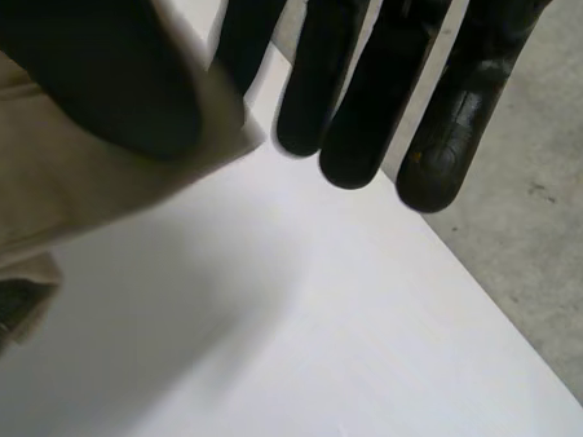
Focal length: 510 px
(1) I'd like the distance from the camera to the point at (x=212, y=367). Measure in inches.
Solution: Roughly 7.2 in from the viewpoint.
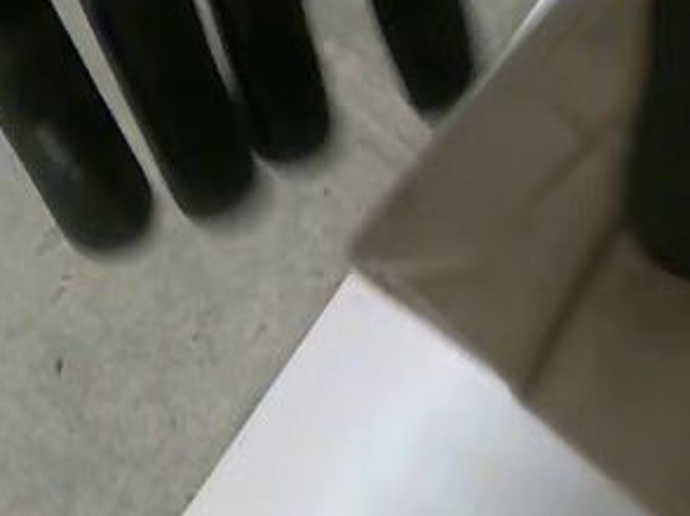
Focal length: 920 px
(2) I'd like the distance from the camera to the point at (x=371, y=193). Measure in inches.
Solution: Roughly 21.1 in from the viewpoint.
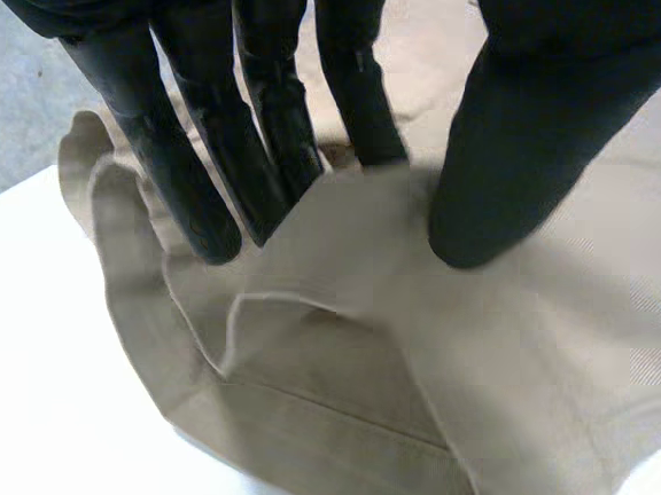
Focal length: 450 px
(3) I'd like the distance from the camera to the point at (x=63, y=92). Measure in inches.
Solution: Roughly 23.8 in from the viewpoint.
